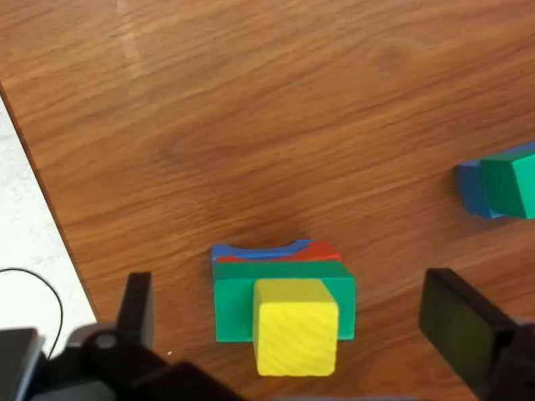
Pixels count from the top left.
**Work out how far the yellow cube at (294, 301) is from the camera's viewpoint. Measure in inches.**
7.1 in or so.

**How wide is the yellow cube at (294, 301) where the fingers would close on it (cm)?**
3.1 cm, roughly.

